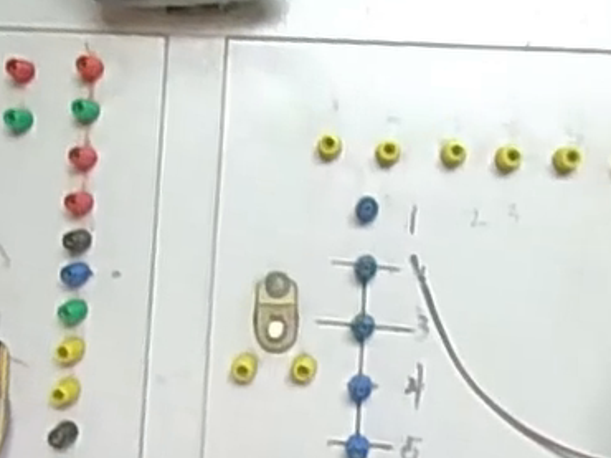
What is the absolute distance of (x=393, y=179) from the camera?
0.56m

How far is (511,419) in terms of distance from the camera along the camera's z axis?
55.9 cm

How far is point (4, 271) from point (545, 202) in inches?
12.38

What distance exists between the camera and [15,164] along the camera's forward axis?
0.57 meters

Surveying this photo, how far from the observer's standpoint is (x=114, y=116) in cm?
57.2

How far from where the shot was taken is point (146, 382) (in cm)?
57.4

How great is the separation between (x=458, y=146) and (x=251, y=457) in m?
0.21

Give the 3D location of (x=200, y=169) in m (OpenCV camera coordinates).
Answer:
(-0.061, -0.034, 0.570)

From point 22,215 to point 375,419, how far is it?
0.23 metres

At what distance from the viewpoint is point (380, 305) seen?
562 mm

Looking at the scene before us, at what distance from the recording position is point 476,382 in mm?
561

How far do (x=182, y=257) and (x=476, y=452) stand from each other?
7.76 inches

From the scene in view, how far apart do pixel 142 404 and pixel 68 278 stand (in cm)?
8.4

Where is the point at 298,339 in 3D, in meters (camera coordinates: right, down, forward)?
(-0.004, 0.062, 0.564)

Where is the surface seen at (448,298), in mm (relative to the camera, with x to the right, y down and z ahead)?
(80, 39, 561)

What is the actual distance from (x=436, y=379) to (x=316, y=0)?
0.23 meters

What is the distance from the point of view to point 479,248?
0.56 meters

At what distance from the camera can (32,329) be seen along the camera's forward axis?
0.57 m
